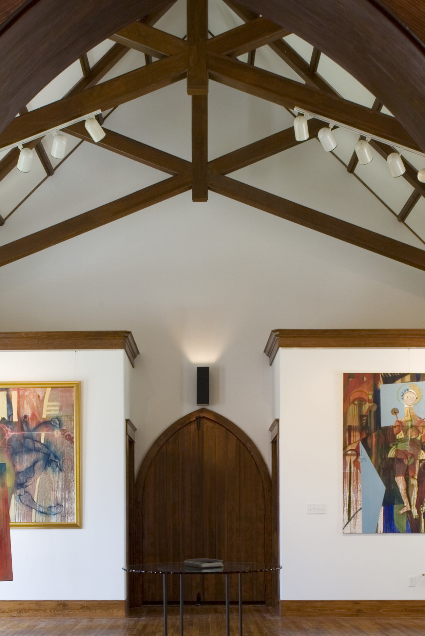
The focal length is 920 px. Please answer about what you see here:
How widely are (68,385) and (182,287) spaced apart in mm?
2448

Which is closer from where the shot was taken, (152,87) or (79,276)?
(152,87)

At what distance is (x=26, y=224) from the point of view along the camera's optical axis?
11.9 meters

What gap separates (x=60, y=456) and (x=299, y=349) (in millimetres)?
2982

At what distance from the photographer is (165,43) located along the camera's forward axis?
9.30 meters

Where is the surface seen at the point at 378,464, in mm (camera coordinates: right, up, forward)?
(1863, -1651, 10233)

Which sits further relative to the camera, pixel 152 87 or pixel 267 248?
pixel 267 248

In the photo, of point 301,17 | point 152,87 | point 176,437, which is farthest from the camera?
point 176,437

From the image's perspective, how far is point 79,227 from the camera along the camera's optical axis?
11.6m

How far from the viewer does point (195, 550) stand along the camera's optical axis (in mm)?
11749

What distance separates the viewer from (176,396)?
1207 centimetres

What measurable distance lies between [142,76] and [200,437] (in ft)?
15.3

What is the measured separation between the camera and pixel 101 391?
1047 centimetres

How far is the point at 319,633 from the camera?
879cm

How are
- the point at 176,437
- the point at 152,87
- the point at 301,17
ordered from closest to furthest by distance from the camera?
the point at 301,17 → the point at 152,87 → the point at 176,437

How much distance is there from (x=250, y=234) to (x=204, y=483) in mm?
3325

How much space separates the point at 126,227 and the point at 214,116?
1802mm

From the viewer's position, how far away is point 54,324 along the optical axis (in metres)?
12.0

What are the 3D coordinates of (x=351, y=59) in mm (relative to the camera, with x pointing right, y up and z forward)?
(400, 738, 2766)

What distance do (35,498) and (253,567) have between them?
409 centimetres

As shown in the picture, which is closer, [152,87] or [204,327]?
[152,87]

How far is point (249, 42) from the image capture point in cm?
917

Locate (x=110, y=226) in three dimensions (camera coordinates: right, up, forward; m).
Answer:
(-1.33, 1.19, 12.29)
